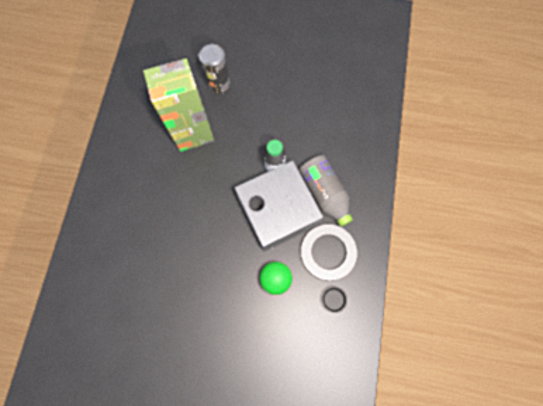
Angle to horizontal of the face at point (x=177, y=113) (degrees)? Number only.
90

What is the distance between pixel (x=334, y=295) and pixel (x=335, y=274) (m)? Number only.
0.046

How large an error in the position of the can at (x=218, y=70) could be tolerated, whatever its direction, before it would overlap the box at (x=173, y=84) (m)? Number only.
0.062

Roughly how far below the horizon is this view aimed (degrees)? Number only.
76

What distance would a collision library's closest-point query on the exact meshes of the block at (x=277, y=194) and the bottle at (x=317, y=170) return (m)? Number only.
0.011

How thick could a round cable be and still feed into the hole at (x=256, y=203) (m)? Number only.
0.034

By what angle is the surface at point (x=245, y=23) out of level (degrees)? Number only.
0

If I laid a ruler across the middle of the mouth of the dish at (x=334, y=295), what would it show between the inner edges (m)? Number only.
0.048

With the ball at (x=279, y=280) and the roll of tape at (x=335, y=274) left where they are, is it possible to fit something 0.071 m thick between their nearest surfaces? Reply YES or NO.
NO.

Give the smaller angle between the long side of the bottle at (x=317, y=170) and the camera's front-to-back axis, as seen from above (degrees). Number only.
25

